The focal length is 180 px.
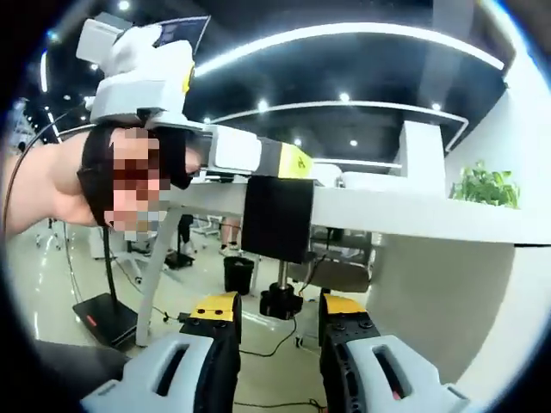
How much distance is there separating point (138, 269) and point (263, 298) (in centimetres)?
162.3

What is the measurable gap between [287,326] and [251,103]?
368.1 centimetres

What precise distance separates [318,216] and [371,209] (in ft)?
0.10

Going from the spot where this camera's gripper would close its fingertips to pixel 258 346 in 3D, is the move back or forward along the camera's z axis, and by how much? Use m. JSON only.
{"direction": "forward", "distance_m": 0.623}

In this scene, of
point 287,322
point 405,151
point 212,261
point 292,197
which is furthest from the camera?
point 405,151

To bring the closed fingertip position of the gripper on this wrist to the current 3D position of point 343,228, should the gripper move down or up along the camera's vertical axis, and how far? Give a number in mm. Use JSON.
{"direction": "up", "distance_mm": 43}

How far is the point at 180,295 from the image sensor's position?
3.580 ft

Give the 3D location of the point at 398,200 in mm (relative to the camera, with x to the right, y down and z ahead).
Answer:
(65, -4, 90)

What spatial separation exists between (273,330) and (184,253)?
1572 millimetres

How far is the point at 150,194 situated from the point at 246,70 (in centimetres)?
325.5

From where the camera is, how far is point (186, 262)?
1.67 m

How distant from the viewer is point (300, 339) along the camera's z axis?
811mm

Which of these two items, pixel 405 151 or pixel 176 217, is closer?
pixel 176 217

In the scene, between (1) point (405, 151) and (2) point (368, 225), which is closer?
(2) point (368, 225)

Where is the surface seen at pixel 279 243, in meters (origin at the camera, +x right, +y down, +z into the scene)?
(-0.003, 0.023, 0.115)

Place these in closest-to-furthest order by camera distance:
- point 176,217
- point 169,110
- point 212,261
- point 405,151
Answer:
point 169,110
point 176,217
point 212,261
point 405,151

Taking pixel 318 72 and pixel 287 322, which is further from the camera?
pixel 318 72

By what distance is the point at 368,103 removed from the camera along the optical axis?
8.400ft

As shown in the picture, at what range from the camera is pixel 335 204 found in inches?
4.16

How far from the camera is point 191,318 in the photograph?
0.217 feet

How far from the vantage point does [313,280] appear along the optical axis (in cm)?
86.0

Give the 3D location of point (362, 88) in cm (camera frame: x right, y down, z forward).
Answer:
(127.2, -194.1, 231.1)

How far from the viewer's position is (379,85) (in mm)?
2120

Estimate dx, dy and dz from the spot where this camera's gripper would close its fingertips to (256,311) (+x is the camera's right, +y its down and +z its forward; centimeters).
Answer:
(-20.0, 67.8, 98.3)

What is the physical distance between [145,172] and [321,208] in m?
0.10

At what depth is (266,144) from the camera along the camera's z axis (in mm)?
113

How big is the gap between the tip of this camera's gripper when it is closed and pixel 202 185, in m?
0.12
